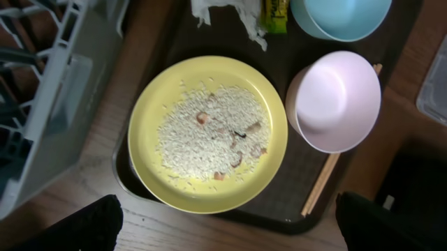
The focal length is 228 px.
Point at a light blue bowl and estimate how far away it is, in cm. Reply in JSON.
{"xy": [341, 16], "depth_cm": 29.4}
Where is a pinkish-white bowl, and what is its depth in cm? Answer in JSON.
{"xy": [335, 101], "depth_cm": 31.3}
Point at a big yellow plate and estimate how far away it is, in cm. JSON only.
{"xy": [151, 111], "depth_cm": 25.3}
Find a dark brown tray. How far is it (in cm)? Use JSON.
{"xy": [280, 191], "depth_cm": 32.1}
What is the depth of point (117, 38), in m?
0.22
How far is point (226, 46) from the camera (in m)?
0.27
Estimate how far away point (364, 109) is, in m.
0.29
